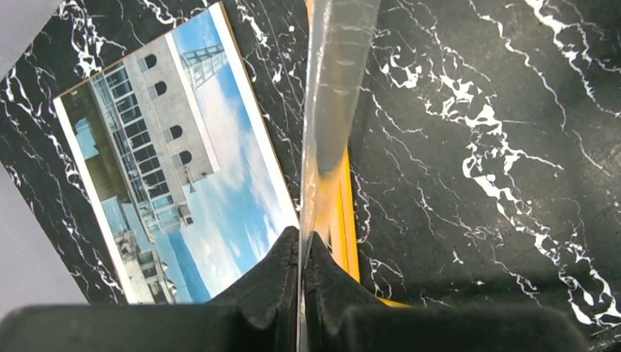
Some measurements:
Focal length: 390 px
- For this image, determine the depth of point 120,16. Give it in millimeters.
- about 518 millimeters
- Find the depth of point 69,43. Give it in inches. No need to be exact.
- about 22 inches
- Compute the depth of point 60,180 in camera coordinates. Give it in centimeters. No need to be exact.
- about 58 centimeters
